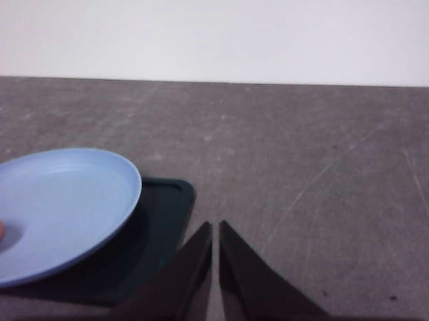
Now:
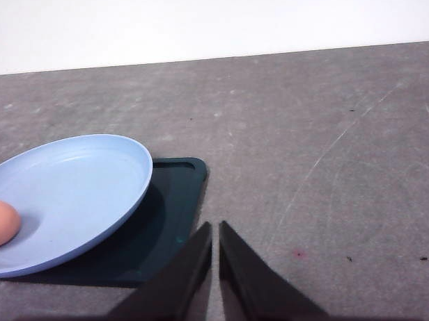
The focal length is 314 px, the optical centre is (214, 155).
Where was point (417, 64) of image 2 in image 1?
[398, 108]
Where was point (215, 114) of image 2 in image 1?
[205, 138]
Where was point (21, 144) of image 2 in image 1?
[8, 151]
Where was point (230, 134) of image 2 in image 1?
[219, 159]
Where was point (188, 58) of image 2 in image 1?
[183, 79]
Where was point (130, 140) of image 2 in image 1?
[121, 158]
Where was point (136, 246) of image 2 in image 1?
[118, 266]
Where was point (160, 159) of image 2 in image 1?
[148, 178]
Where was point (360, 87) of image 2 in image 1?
[344, 125]
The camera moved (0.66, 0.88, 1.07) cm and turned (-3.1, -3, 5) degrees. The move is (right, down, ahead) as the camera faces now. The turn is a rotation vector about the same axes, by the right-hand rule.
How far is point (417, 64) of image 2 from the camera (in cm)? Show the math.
Same point in image 1: (398, 108)
Lens distortion: small
Corrected for the turn = (398, 108) rotated by (3.1, 3, -5) degrees = (417, 71)
Shift in y = 71 - 64 = 7 px, too small to triangulate
Depth by eye ≈ 54.1 cm
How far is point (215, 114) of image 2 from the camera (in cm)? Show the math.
Same point in image 1: (205, 138)
Lens distortion: small
Corrected for the turn = (205, 138) rotated by (3.1, 3, -5) degrees = (219, 121)
Shift in y = 121 - 114 = 7 px, too small to triangulate
Depth by eye ≈ 47.2 cm
